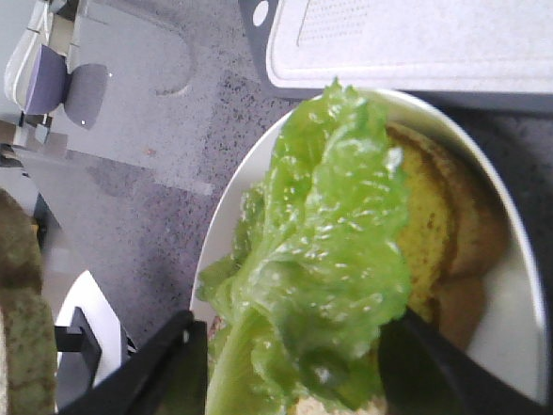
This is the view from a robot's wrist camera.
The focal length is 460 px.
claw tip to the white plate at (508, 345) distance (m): 0.06
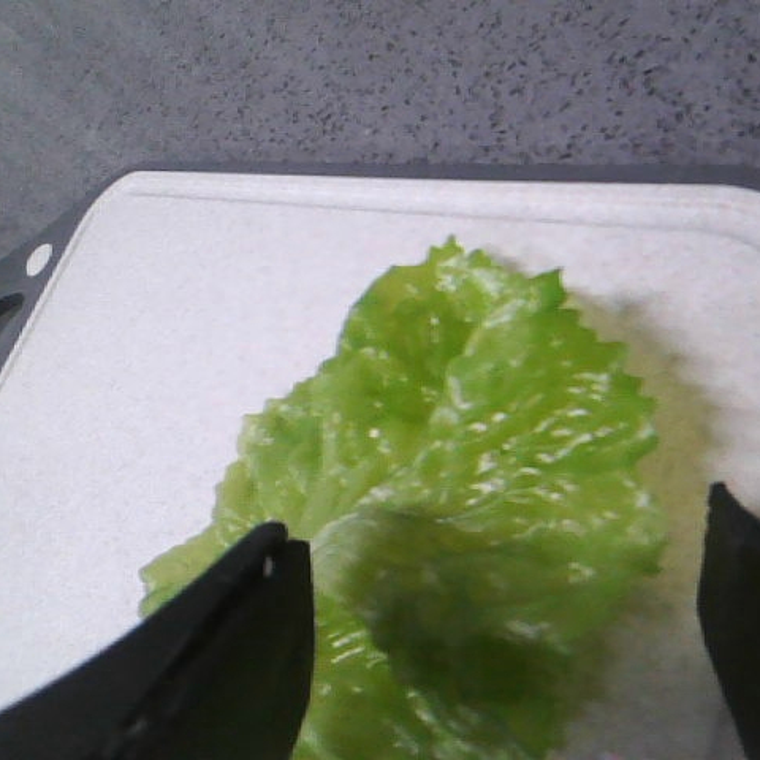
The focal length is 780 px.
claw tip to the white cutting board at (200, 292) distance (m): 0.17
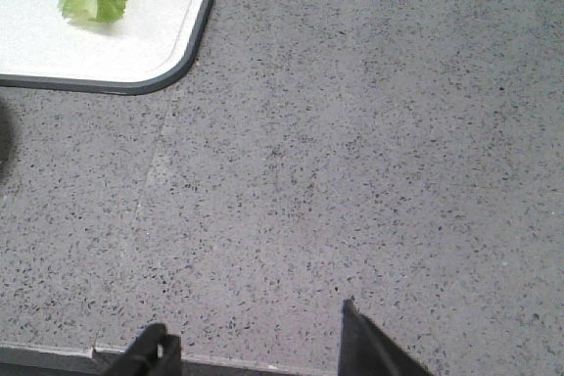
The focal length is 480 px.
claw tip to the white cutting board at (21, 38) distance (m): 0.39
